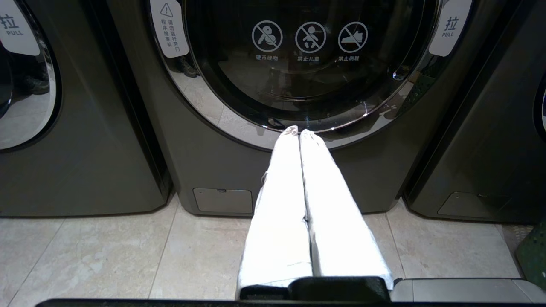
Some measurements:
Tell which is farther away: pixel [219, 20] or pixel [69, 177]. pixel [69, 177]
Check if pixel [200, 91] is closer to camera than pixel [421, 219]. yes
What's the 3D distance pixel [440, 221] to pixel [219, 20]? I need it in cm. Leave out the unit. 84.7
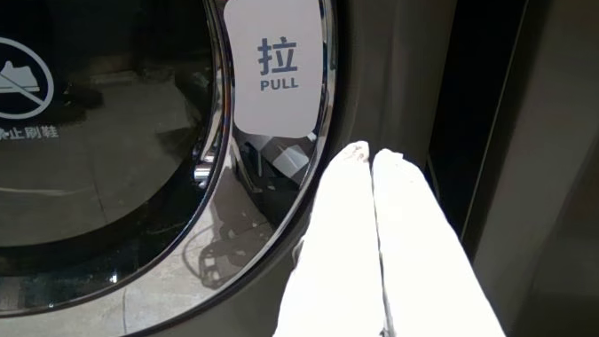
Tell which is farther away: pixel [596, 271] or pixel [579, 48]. pixel [596, 271]
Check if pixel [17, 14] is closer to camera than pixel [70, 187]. yes
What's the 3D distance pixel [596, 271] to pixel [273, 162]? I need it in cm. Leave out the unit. 27.0
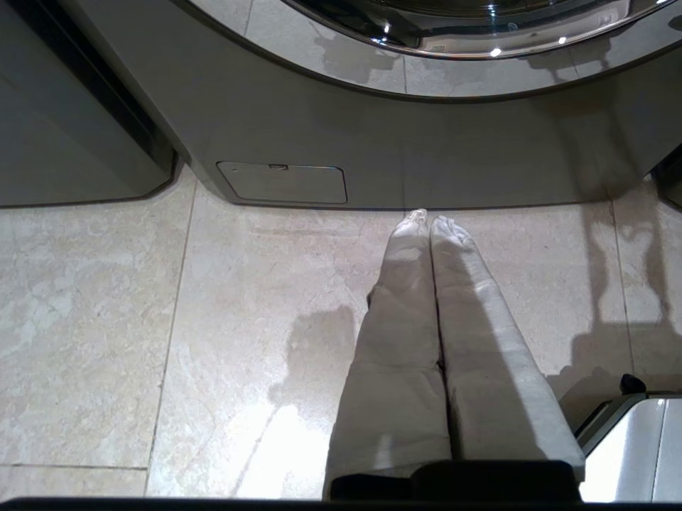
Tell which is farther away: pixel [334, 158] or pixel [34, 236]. pixel [34, 236]
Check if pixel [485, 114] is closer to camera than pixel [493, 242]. yes
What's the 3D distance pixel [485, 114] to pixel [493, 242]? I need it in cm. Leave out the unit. 27.4
